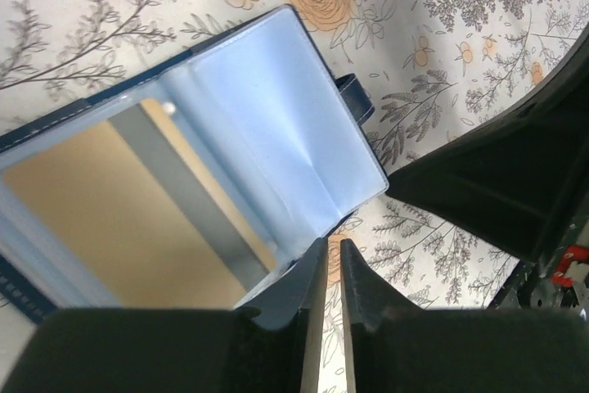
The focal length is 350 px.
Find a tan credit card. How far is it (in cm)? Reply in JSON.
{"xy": [119, 188], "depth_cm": 12.5}
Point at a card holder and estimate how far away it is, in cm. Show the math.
Location: (177, 183)
Opposite edges: (14, 269), (370, 103)
Span in the image = √((370 − 14)² + (269 − 103)²) = 393 px
Real span ≈ 15.8 cm
Depth = focal length × real span / span in the image = 350 × 15.8 / 393 = 14.1 cm
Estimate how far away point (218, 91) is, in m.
0.142
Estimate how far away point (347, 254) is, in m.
0.124
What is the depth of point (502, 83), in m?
0.272
